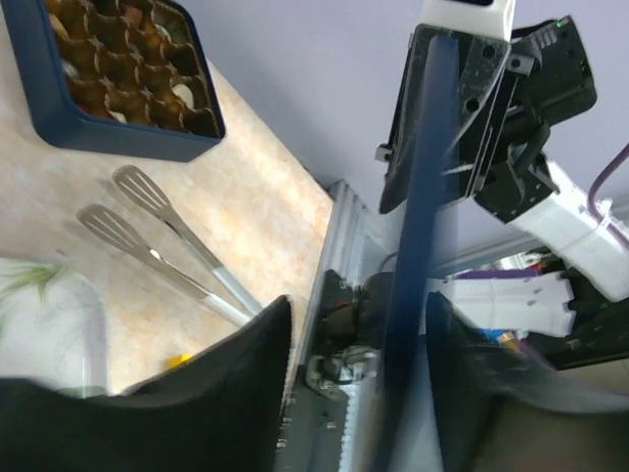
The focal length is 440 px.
Still short of the leaf-print tray near <11, 316> after the jaws advance 6 centimetres straight ahead?
[A] No [B] Yes
-> [B] Yes
In the left-right direction, how far is the leaf-print tray near <11, 316> from the fingers?
[A] 26.4 centimetres to the left [B] 26.4 centimetres to the right
-> [A] 26.4 centimetres to the left
